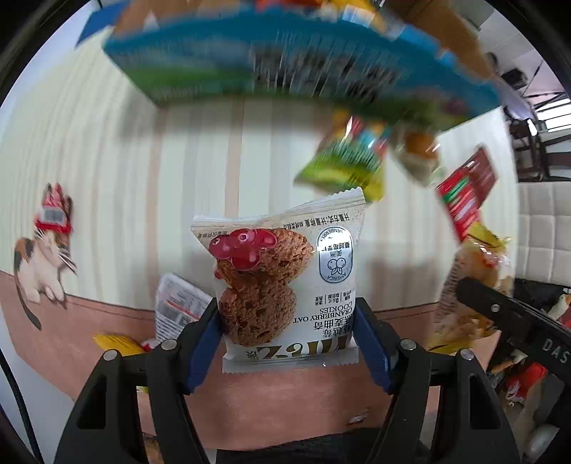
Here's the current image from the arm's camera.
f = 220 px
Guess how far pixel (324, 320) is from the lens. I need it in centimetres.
Close to 9.1cm.
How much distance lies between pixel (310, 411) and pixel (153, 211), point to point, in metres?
About 0.283m apart.
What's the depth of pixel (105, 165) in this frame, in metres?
Around 0.167m.
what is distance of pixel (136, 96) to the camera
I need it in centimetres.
About 16.2cm.
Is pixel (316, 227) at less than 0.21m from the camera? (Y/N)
Y
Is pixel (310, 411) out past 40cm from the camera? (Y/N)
N
